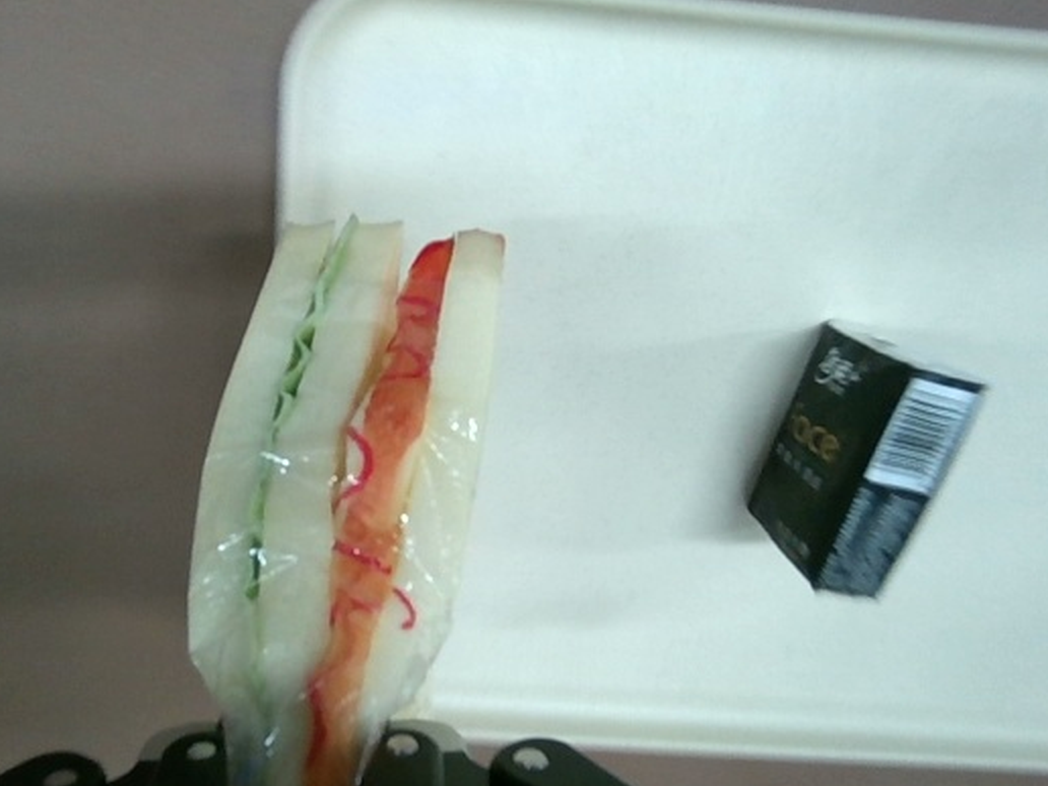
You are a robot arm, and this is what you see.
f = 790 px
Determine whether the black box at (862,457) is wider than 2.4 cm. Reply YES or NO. YES.
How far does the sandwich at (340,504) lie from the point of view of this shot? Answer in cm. 12.1 cm.
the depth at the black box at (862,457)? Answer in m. 0.226 m.
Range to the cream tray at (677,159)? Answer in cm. 24.4 cm.
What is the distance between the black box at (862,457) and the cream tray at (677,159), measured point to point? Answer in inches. 4.1 in.
